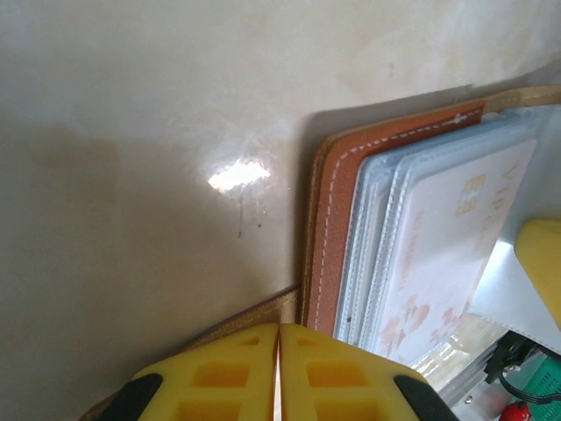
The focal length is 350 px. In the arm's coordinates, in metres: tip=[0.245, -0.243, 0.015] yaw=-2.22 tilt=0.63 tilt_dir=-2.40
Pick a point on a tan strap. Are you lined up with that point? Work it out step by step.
Tan strap: at (254, 314)
Spot straight below the gripper: (273, 334)
Gap right in the picture ≈ -0.007 m
Gap up in the picture ≈ 0.014 m
Picture right, in the arm's axes = (cos(yaw), sin(yaw)) = (cos(-2.22), sin(-2.22)) = (-0.605, -0.797)
Picture up, in the arm's axes = (-sin(yaw), cos(yaw)) = (0.797, -0.605)
Move = gap right × picture right + gap up × picture up = -0.007 × (-0.605, -0.797) + 0.014 × (0.797, -0.605) = (0.015, -0.003) m
Goal = tip + move = (0.245, -0.243) + (0.015, -0.003) = (0.260, -0.246) m
Length of the move = √(0.015² + (-0.003)²) = 0.015 m
Lined up (within 0.02 m)? 0.015 < 0.02, so yes
